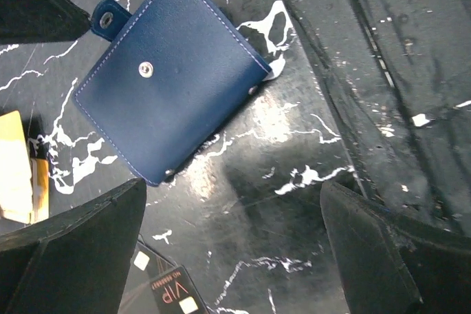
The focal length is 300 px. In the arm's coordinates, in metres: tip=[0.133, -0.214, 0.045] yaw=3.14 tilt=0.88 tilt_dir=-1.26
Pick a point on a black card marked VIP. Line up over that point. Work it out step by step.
Black card marked VIP: at (178, 299)
Going straight down, the gripper lands at: (251, 178)
Gap right in the picture ≈ -0.052 m
Gap up in the picture ≈ -0.086 m
Picture right, in the arm's axes = (cos(yaw), sin(yaw)) = (cos(3.14), sin(3.14)) = (-1.000, 0.002)
Picture up, in the arm's axes = (-sin(yaw), cos(yaw)) = (-0.002, -1.000)
Move = gap right × picture right + gap up × picture up = -0.052 × (-1.000, 0.002) + (-0.086) × (-0.002, -1.000) = (0.052, 0.086) m
Goal = tip + move = (0.133, -0.214) + (0.052, 0.086) = (0.185, -0.128) m
Length of the move = √(0.052² + 0.086²) = 0.100 m
Lined up before moving (within 0.02 m)? 0.100 ≥ 0.02, so no
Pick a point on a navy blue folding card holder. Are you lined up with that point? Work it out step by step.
Navy blue folding card holder: at (178, 71)
Going straight down, the gripper lands at: (251, 178)
Gap right in the picture ≈ -0.035 m
Gap up in the picture ≈ 0.061 m
Picture right, in the arm's axes = (cos(yaw), sin(yaw)) = (cos(3.14), sin(3.14)) = (-1.000, 0.002)
Picture up, in the arm's axes = (-sin(yaw), cos(yaw)) = (-0.002, -1.000)
Move = gap right × picture right + gap up × picture up = -0.035 × (-1.000, 0.002) + 0.061 × (-0.002, -1.000) = (0.035, -0.061) m
Goal = tip + move = (0.133, -0.214) + (0.035, -0.061) = (0.168, -0.275) m
Length of the move = √(0.035² + (-0.061)²) = 0.070 m
Lined up (within 0.02 m)? 0.070 ≥ 0.02, so no
